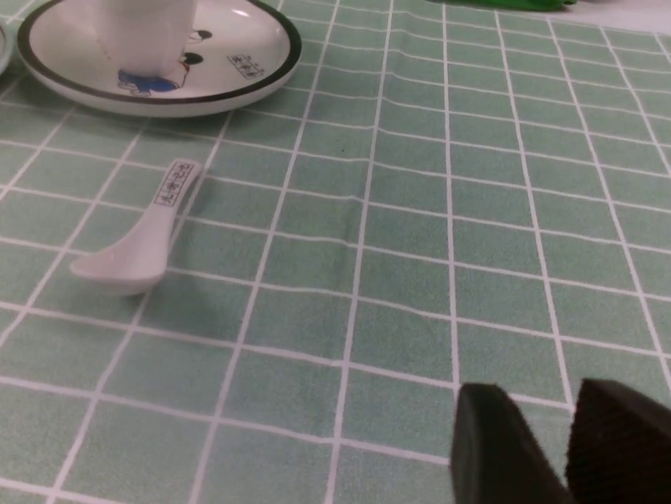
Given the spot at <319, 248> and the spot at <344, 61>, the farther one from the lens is the spot at <344, 61>.
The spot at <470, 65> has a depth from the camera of 50.7 cm.
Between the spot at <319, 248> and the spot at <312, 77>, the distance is 18.5 cm.
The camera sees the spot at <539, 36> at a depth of 56.1 cm.
